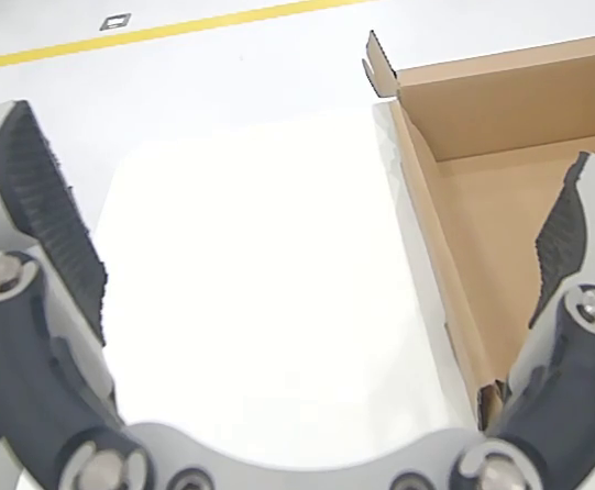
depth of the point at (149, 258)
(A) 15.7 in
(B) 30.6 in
A
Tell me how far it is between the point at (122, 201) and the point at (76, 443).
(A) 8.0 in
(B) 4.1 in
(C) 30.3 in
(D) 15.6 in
D
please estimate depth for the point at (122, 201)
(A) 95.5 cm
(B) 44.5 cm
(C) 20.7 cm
B
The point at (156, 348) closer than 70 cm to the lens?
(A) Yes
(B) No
A
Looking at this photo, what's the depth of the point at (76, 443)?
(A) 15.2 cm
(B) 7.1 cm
B
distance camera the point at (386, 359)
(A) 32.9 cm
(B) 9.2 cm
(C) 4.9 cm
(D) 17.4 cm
A
